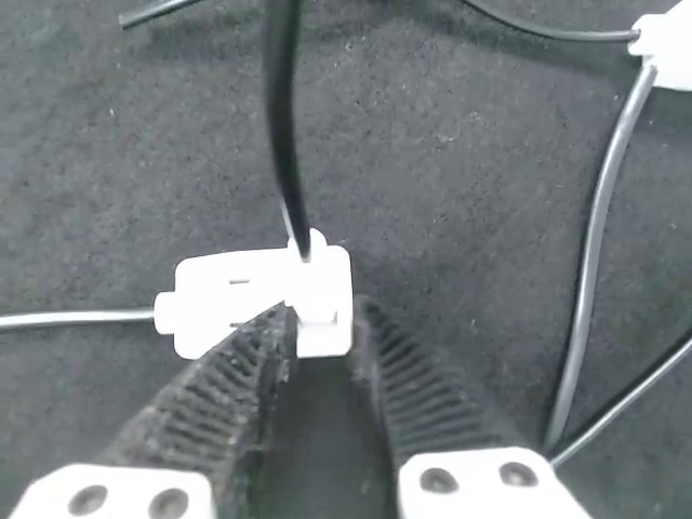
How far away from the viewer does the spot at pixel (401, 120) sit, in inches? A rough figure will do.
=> 6 in
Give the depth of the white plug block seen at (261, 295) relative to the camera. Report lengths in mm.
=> 136 mm
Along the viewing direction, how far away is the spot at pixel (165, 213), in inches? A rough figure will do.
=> 6 in
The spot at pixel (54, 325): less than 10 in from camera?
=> yes
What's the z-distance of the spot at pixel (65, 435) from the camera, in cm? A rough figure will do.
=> 15 cm
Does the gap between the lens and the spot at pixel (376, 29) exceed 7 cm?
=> yes
